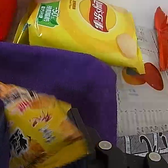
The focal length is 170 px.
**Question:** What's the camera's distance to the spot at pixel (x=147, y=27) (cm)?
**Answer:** The distance from the camera to the spot at pixel (x=147, y=27) is 34.4 cm.

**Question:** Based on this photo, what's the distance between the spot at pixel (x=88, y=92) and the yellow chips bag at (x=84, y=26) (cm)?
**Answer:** Straight-line distance, the spot at pixel (x=88, y=92) to the yellow chips bag at (x=84, y=26): 8.9 cm.

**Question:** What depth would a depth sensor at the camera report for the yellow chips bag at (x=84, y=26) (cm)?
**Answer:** As far as I can tell, the yellow chips bag at (x=84, y=26) is 21.9 cm from the camera.

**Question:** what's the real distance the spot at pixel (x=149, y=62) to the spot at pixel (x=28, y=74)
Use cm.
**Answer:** The distance separating the spot at pixel (x=149, y=62) and the spot at pixel (x=28, y=74) is roughly 20.7 cm.

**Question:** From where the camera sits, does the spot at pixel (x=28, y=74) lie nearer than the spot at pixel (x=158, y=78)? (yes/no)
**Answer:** Yes

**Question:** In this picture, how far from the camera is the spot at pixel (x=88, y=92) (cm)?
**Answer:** The range from the camera to the spot at pixel (x=88, y=92) is 19.1 cm.

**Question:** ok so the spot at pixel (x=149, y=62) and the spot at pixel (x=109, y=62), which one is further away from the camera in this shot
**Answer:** Between the spot at pixel (x=149, y=62) and the spot at pixel (x=109, y=62), the more distant from the lens is the spot at pixel (x=149, y=62).

